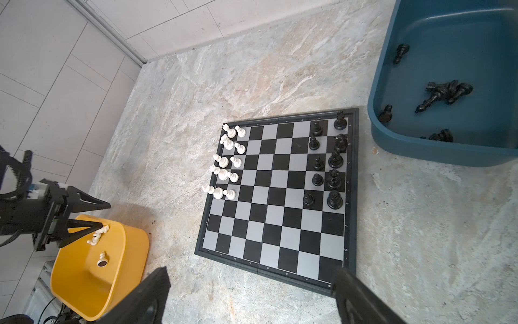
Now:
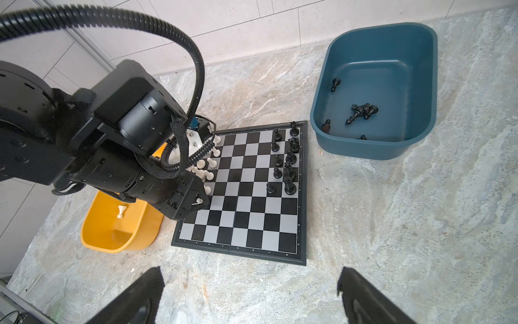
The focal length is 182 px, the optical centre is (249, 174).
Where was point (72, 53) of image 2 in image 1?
[86, 35]
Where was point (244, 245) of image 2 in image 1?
[275, 265]
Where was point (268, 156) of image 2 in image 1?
[304, 156]
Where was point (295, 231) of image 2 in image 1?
[340, 257]
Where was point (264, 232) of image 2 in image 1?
[300, 253]
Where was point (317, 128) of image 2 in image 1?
[377, 121]
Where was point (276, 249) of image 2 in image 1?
[315, 277]
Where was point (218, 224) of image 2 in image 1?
[244, 237]
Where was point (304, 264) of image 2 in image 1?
hidden
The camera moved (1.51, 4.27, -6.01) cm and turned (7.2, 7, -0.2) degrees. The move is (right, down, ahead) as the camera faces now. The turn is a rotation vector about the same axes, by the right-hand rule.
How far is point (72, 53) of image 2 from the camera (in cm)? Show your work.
In image 1: (86, 35)
Lens distortion: small, but non-square pixels can throw off triangulation
Depth ≈ 64.2 cm
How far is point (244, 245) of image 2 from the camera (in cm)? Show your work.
In image 1: (275, 265)
Lens distortion: small, but non-square pixels can throw off triangulation
Depth ≈ 30.7 cm
